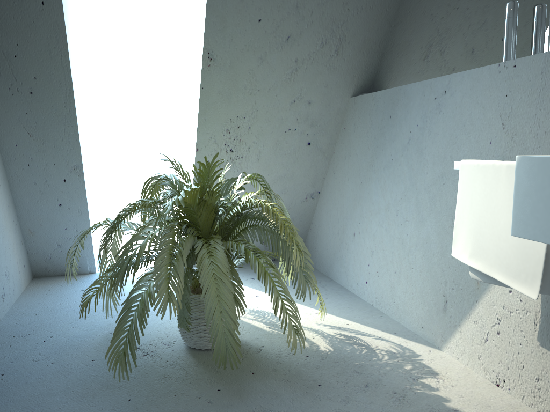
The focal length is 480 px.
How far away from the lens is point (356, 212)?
2.94 m

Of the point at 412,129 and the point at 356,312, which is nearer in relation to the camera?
the point at 412,129

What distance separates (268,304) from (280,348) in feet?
2.07

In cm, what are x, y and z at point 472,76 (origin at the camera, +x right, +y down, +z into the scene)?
(79, -52, 190)

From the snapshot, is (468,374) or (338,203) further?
(338,203)

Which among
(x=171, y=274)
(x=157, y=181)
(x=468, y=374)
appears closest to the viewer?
(x=171, y=274)

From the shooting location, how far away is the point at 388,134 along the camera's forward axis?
100.0 inches

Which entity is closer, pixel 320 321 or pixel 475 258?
pixel 475 258

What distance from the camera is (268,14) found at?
8.11ft

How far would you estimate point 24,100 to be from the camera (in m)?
2.48

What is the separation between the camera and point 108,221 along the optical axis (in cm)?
221

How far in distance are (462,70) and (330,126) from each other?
1060 mm

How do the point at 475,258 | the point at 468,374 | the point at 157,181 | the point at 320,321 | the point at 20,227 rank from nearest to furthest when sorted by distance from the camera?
the point at 475,258
the point at 468,374
the point at 157,181
the point at 320,321
the point at 20,227

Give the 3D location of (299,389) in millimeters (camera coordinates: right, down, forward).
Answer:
(93, 699, 1810)

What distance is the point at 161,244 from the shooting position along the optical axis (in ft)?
5.97

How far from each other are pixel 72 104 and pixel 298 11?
1.30 meters

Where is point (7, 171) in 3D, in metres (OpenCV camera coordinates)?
(-1.55, -0.20, 2.75)

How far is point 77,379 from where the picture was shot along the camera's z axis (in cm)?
189

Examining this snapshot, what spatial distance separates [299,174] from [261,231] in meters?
1.34

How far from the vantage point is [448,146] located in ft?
6.78

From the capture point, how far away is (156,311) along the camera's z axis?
2687mm

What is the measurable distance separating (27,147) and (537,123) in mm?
2517

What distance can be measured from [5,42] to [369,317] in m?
2.29
